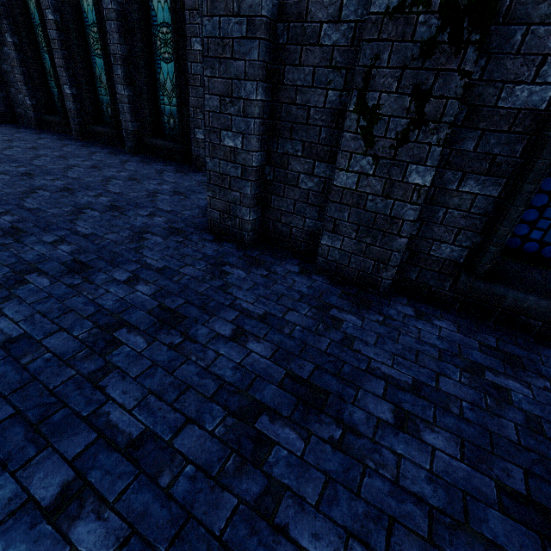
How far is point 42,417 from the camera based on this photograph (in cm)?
178

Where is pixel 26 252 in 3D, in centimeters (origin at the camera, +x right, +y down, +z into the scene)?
(-308, -28, 341)

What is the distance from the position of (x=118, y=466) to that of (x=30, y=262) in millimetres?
2866

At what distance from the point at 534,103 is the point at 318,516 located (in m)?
3.53

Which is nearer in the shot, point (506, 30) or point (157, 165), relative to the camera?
point (506, 30)

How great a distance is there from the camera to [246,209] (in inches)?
155

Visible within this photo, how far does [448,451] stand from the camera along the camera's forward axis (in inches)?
73.9

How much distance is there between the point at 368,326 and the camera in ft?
9.55

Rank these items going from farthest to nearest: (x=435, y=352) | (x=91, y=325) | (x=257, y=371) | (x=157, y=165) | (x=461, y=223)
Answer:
1. (x=157, y=165)
2. (x=461, y=223)
3. (x=435, y=352)
4. (x=91, y=325)
5. (x=257, y=371)

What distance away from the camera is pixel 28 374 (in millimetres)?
2021

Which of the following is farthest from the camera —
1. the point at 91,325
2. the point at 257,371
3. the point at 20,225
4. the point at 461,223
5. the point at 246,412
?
the point at 20,225

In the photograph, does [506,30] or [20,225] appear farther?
[20,225]

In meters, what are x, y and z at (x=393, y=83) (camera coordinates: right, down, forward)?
(1.09, -1.77, 2.55)

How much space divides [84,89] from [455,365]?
12.8 metres

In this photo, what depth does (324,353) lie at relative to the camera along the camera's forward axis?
8.27 feet

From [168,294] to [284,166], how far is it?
7.32 ft

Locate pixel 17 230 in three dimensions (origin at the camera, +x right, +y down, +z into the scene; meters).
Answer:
(-3.62, -0.64, 3.87)

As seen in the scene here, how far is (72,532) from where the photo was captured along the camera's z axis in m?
1.34

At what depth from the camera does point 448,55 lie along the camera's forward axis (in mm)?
2293

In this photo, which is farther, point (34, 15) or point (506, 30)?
point (34, 15)

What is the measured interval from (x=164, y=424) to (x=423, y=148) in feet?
10.5

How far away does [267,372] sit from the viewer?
7.46 feet

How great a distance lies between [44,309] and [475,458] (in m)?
3.73
